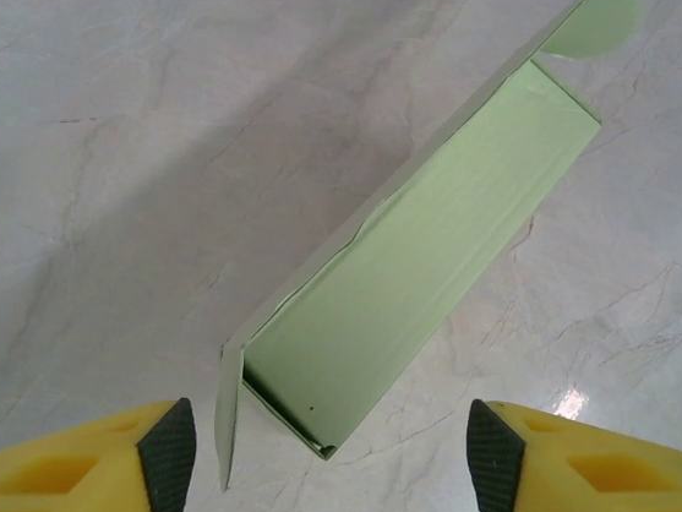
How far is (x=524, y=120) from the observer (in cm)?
16.3

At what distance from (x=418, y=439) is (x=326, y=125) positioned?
0.559 feet

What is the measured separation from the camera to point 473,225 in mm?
150

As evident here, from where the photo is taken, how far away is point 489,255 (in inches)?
5.91

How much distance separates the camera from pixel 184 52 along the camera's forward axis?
0.268 m

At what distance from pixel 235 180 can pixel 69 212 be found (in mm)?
82

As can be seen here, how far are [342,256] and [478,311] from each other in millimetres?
138

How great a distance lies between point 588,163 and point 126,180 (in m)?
0.265

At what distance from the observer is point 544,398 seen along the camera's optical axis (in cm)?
24.3

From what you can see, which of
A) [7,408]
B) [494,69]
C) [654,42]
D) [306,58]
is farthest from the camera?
[654,42]

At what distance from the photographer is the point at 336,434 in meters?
0.125

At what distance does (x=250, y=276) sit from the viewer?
0.236 m

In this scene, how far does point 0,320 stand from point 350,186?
17.9cm

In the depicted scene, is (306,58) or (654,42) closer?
(306,58)

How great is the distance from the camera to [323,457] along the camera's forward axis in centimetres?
12.4

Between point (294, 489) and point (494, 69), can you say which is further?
point (494, 69)

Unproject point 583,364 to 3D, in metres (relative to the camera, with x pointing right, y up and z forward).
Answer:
(0.126, -0.056, 0.253)

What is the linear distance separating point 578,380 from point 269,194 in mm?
186

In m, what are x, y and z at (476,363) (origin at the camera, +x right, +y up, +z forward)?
(0.068, -0.053, 0.243)

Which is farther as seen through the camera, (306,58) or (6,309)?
(306,58)

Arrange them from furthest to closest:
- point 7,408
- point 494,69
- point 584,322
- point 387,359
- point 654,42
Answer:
point 654,42 → point 494,69 → point 584,322 → point 7,408 → point 387,359

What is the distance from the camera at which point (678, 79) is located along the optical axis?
0.328 metres

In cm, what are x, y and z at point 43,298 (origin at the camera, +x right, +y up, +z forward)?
(-13.7, -1.9, 21.6)
